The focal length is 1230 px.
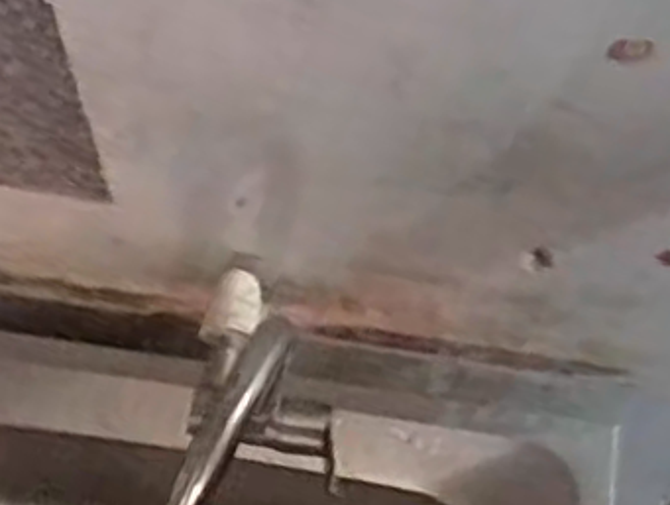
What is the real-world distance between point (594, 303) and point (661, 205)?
9.9 cm

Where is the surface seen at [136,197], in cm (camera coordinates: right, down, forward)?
(-10.7, -2.9, 66.7)

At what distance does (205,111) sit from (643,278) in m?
0.246

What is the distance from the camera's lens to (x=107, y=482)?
825mm

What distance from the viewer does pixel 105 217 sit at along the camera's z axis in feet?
2.271

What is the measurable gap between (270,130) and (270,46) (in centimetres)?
6.2

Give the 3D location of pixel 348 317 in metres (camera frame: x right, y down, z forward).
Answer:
(0.008, 0.040, 0.751)

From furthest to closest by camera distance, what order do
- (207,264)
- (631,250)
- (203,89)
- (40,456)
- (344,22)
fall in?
(40,456) > (207,264) > (631,250) > (203,89) > (344,22)

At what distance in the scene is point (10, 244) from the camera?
75.2cm

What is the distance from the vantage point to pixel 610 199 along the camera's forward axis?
0.600 meters

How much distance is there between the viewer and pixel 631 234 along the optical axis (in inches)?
24.54

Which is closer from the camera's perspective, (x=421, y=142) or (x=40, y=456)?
(x=421, y=142)

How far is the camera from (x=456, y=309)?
2.359 feet

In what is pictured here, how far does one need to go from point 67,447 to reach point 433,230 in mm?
294

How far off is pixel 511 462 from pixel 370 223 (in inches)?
7.65

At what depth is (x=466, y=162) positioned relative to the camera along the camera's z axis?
0.595 meters

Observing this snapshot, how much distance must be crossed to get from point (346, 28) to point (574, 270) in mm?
209

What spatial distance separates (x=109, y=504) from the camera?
85.2cm

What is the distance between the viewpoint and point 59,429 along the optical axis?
2.537 feet

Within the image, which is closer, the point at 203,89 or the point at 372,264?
the point at 203,89

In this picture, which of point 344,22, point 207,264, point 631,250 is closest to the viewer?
point 344,22

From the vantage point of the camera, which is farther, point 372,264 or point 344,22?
point 372,264

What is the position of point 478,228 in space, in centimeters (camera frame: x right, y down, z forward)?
(7.5, -1.2, 64.4)
